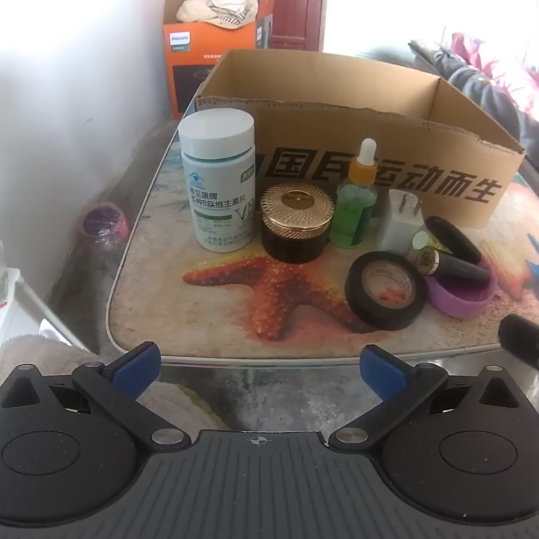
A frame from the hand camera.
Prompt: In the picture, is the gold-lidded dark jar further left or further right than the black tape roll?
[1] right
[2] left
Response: [2] left

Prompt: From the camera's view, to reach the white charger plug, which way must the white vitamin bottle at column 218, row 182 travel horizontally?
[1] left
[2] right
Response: [2] right

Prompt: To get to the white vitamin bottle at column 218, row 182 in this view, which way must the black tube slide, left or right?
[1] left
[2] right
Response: [1] left

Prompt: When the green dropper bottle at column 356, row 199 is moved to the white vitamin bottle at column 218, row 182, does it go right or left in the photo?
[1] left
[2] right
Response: [1] left

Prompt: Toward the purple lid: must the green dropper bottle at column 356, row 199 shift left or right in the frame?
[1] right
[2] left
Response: [1] right

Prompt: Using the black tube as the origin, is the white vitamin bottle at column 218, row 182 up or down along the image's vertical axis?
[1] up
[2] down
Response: [1] up

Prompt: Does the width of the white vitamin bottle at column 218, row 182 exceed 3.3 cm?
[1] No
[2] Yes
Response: [2] Yes

